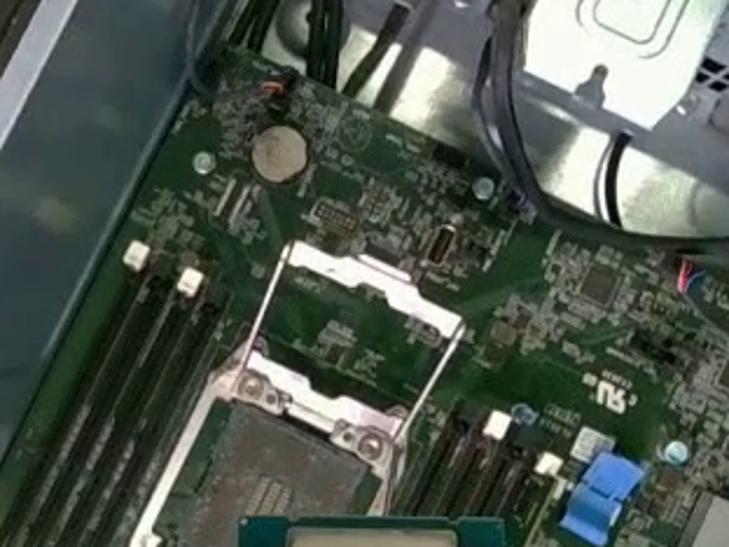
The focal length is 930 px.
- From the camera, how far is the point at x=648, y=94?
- ~256 mm
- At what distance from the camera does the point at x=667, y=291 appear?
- ~336 mm
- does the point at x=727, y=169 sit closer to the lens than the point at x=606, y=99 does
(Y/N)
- N
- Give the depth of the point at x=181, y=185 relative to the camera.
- ~331 mm
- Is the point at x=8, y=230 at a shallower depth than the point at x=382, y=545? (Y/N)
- N
